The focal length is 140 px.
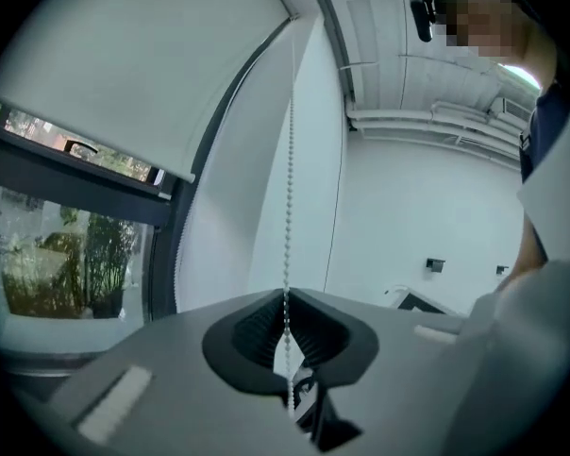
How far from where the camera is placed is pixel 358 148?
1.599 metres

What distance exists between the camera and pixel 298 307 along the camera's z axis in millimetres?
91

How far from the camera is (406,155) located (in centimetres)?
133.0

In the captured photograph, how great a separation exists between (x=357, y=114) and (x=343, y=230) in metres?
1.345

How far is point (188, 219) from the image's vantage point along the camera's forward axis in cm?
32.1

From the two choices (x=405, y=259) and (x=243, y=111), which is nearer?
(x=243, y=111)

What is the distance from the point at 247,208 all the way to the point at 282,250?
0.112 meters

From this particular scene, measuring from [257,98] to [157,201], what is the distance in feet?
1.216

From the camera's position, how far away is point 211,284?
0.257 meters

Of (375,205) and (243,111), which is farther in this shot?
(375,205)

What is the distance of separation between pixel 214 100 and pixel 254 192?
1.160 feet

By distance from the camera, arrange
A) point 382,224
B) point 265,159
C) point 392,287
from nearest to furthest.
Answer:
1. point 265,159
2. point 392,287
3. point 382,224

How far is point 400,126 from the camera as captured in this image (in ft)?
3.797

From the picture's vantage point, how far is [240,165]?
10.37 inches

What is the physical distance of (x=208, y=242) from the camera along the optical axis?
0.908 ft

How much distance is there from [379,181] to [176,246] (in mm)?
1900

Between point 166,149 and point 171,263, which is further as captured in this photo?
point 171,263

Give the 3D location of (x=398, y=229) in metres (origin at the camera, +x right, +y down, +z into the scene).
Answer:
(1.236, 0.034, 1.313)

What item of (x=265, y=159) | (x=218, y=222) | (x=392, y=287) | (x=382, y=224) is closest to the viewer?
(x=265, y=159)

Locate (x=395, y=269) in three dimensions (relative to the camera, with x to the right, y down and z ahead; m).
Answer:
(1.171, 0.455, 1.267)

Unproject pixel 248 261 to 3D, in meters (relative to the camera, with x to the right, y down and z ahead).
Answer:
(-0.057, 0.053, 0.220)

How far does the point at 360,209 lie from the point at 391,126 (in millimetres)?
1085

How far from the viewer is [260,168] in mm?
236
